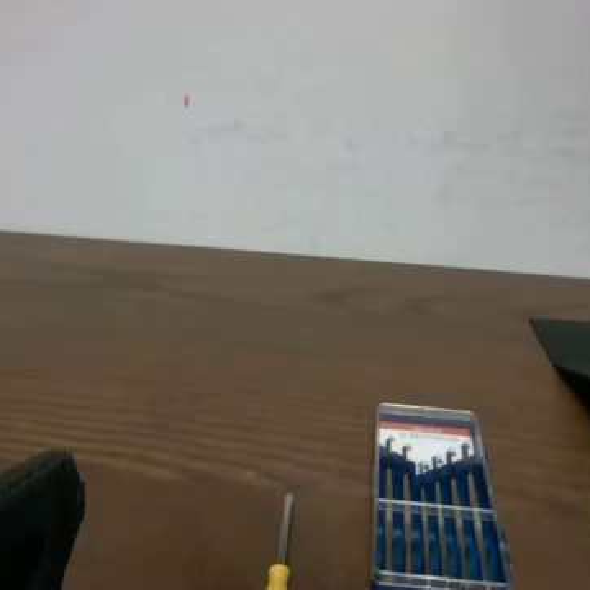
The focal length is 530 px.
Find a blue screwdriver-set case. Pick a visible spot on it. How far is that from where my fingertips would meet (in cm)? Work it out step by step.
Where the fingertips would meet: at (338, 484), depth ≈ 9.5 cm
Blue screwdriver-set case: at (440, 543), depth ≈ 27.9 cm
Forward = object depth - fingertip depth = 27.9 - 9.5 = 18.4 cm
Right of the fingertips ≈ 5.2 cm
Down from the fingertips ≈ 9.6 cm
Total distance = √(forward² + right² + down²) = √(18.4² + 5.2² + 9.6²) = 21.4 cm
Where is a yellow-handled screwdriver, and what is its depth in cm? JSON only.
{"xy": [282, 562], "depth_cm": 27.8}
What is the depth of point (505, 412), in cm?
39.9
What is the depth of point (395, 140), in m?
0.564
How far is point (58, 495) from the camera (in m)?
0.089
